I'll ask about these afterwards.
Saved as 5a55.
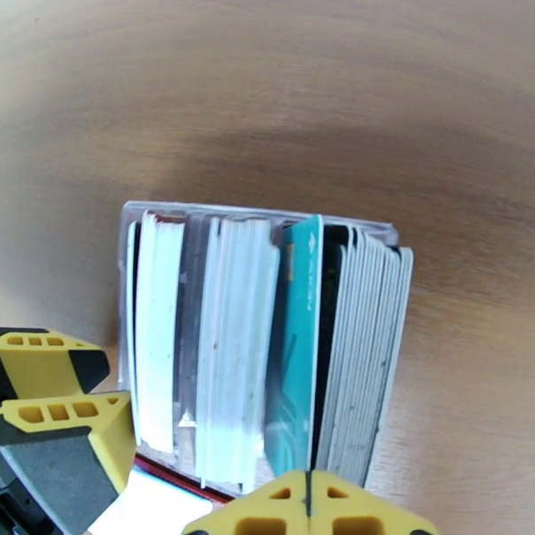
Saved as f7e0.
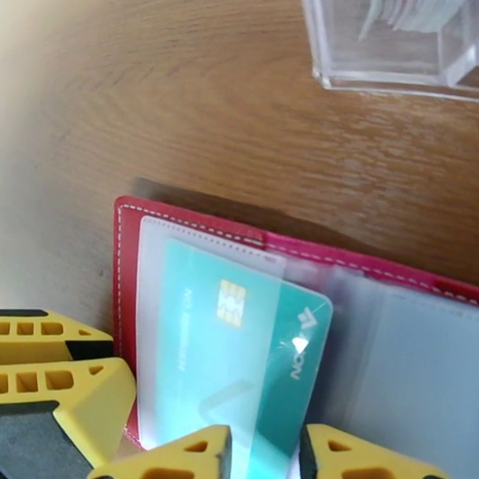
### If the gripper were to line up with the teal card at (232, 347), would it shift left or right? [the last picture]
left

